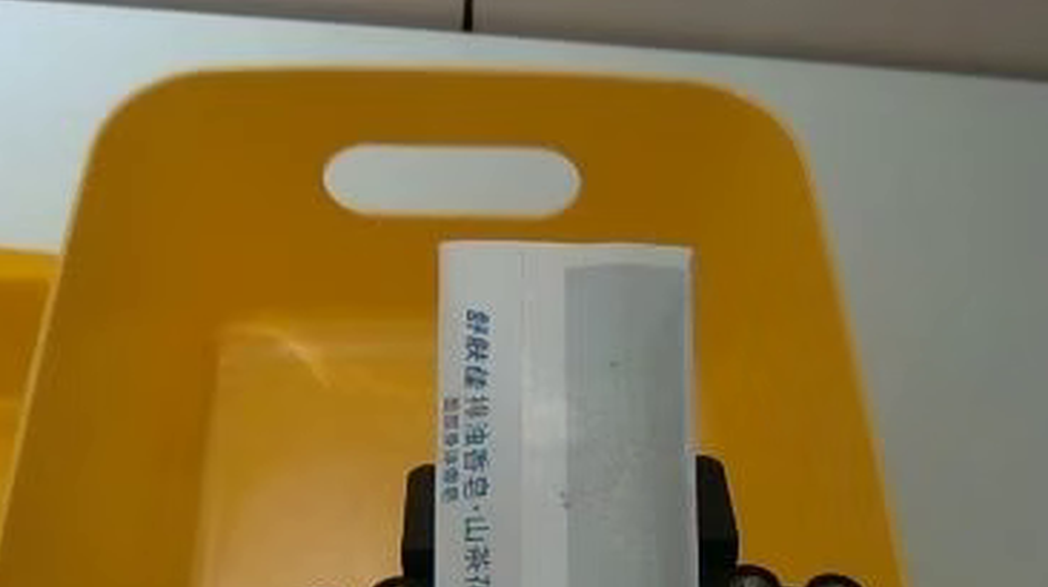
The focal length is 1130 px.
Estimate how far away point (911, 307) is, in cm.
44.4
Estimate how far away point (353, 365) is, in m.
0.400
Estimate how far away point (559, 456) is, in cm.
15.2
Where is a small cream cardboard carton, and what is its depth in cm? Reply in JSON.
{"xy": [571, 422], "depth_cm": 15.2}
